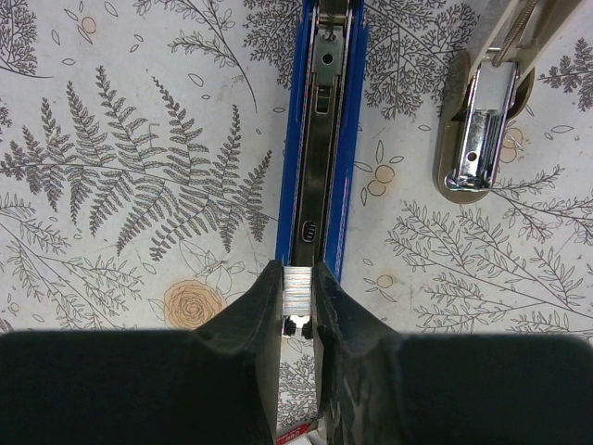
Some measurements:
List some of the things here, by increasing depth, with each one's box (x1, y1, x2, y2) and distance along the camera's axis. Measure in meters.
blue stapler: [275, 0, 368, 326]; 0.140 m
beige stapler: [435, 0, 585, 204]; 0.144 m

